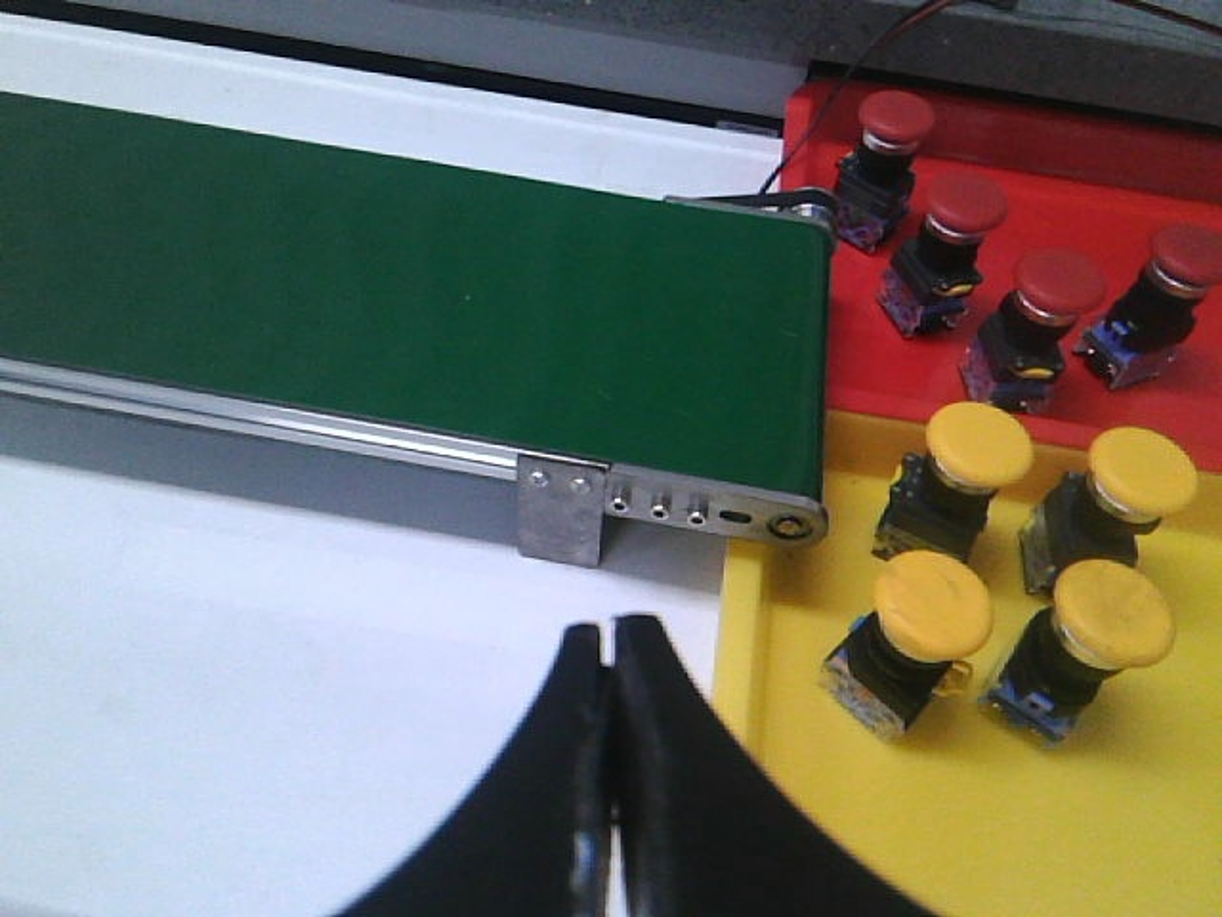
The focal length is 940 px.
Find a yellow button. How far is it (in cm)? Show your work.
Location: (930, 602)
Edges: (878, 611), (990, 599)
Size in pixels = √((990 − 878)² + (611 − 599)²) = 113 px
True size ≈ 3.8 cm
Depth = focal length × true size ÷ size in pixels = 940 × 3.8 ÷ 113 = 31.6 cm
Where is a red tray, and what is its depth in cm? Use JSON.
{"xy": [1093, 182], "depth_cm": 56.7}
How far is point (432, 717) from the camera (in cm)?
35.0
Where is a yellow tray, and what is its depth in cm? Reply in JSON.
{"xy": [986, 822], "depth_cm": 33.6}
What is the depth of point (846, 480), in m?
0.426
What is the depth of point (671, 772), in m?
0.079
